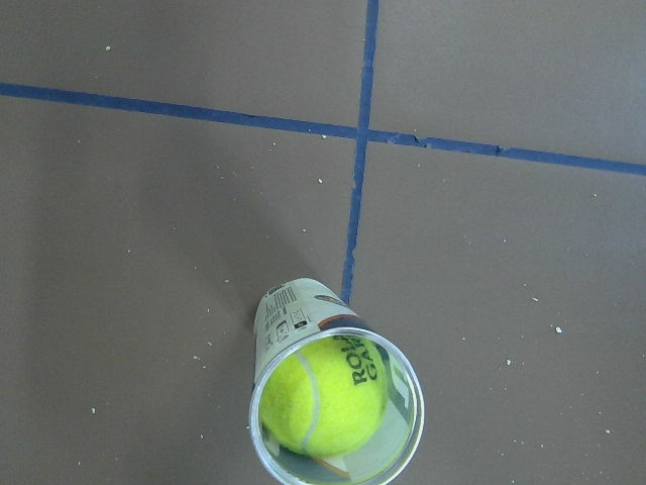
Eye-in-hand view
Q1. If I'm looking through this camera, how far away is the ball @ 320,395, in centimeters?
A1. Roughly 24.0 cm.

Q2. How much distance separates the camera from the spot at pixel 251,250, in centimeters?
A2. Estimated at 40.1 cm.

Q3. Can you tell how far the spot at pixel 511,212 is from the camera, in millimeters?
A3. The camera is 432 mm from the spot at pixel 511,212.

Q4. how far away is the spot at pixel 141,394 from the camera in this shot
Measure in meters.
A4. About 0.395 m from the camera.

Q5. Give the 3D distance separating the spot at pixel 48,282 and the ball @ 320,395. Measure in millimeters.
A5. Roughly 265 mm in a straight line.

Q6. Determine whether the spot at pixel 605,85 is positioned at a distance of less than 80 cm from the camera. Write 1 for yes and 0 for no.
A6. 1

